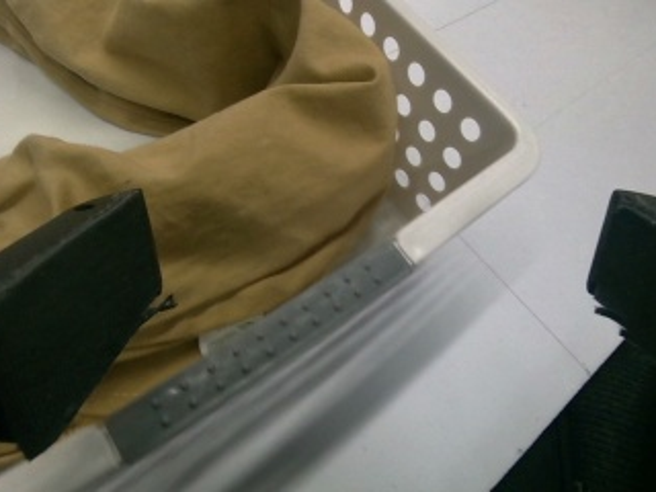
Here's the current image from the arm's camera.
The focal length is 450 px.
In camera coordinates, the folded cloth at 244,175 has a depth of 13.6 centimeters.
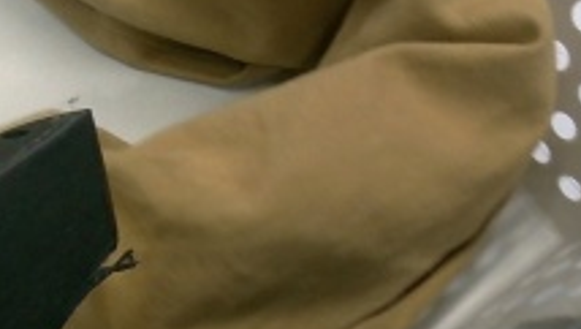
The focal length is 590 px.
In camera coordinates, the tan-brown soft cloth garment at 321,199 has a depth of 11.7 centimeters.
